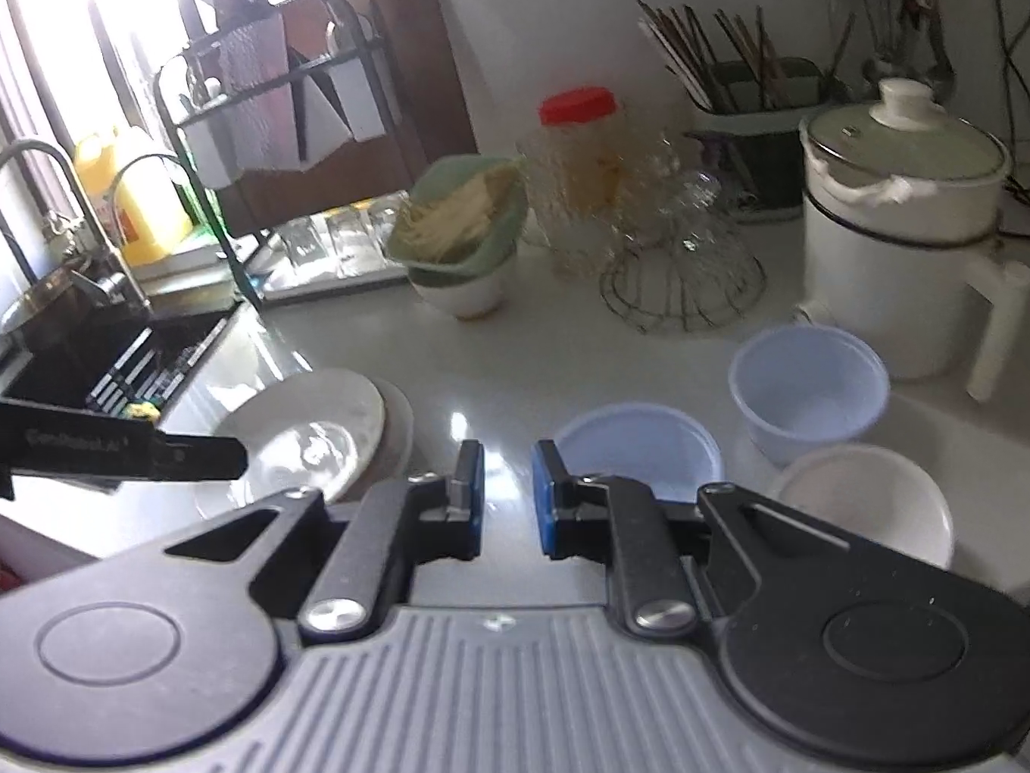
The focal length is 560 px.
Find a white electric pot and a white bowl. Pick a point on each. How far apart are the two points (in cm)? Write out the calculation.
White electric pot: pixel (903, 193), depth: about 27.8 cm
White bowl: pixel (457, 296), depth: about 54.9 cm
Offset in the image plane: about 29.8 cm
Depth offset = 54.9 - 27.8 = 27.1 cm
Distance = sqrt(offset in the image plane^2 + depth offset^2) = sqrt(29.8^2 + 27.1^2) = 40.3 cm
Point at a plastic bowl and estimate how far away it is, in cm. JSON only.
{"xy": [806, 388], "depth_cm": 39.5}
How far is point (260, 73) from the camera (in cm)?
55.3
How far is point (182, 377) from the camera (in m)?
0.667
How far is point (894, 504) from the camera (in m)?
0.273
